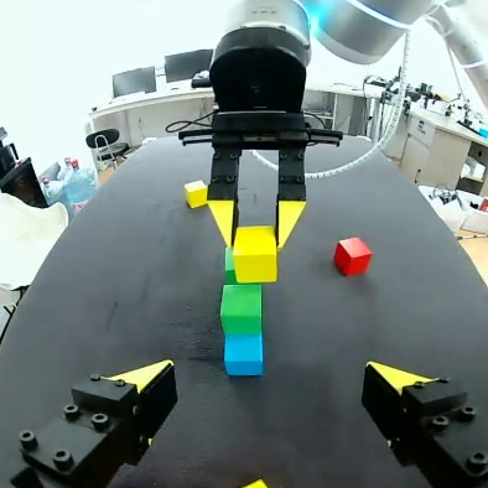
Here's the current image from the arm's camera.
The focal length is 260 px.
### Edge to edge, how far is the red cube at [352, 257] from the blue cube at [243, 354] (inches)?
5

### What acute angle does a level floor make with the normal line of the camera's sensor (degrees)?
41

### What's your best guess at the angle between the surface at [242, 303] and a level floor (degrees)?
1

